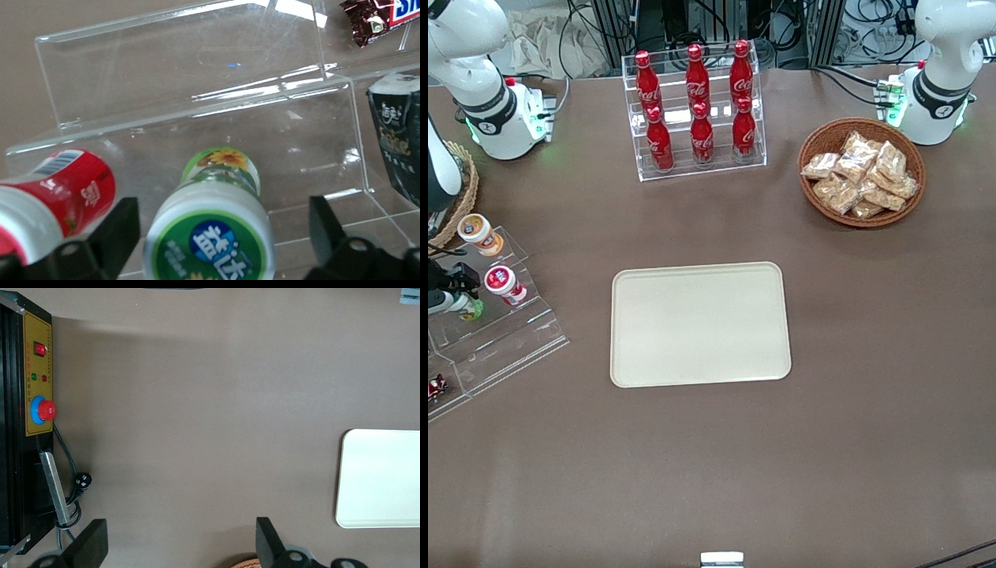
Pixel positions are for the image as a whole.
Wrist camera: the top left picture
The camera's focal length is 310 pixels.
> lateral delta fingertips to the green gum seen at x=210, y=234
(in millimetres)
4 millimeters to the left
